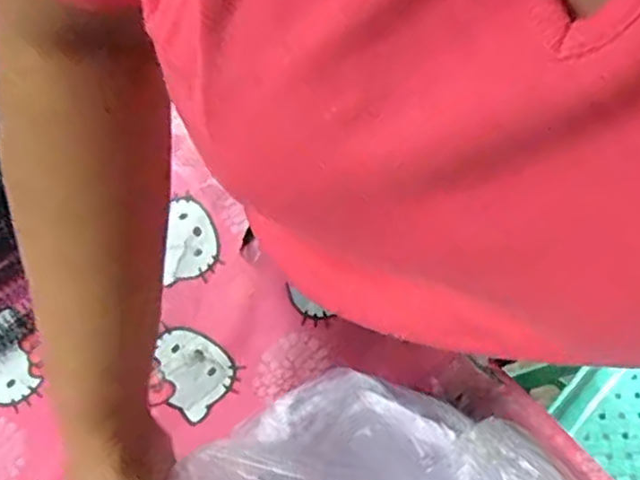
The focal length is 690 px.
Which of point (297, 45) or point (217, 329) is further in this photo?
point (217, 329)

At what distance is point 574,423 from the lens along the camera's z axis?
0.705 metres

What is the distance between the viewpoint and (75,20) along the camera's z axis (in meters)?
0.323

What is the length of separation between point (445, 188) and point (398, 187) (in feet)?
0.051

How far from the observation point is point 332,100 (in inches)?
8.71

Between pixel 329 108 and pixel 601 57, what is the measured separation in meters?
0.080

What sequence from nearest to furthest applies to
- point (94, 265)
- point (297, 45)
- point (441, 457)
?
point (297, 45) < point (94, 265) < point (441, 457)

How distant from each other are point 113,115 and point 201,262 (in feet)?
0.962

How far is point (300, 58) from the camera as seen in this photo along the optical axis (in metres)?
0.218

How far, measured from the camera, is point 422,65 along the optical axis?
20.7 cm

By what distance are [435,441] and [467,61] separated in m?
0.326

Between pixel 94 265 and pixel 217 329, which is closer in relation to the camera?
pixel 94 265

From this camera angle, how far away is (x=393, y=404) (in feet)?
1.525

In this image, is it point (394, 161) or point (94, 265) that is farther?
point (94, 265)

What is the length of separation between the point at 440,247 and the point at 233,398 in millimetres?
372

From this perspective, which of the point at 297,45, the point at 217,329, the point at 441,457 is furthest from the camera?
the point at 217,329

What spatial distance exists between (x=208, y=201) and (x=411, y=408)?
0.289m

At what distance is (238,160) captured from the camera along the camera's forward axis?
251mm

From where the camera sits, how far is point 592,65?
18.8 centimetres

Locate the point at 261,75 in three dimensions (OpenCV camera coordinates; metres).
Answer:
(-0.019, -0.051, 0.226)

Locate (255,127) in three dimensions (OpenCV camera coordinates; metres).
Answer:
(-0.022, -0.037, 0.237)

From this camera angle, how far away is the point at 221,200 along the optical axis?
2.122 feet

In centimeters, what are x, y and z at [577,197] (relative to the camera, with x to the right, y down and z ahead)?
(8.2, -1.3, 22.2)
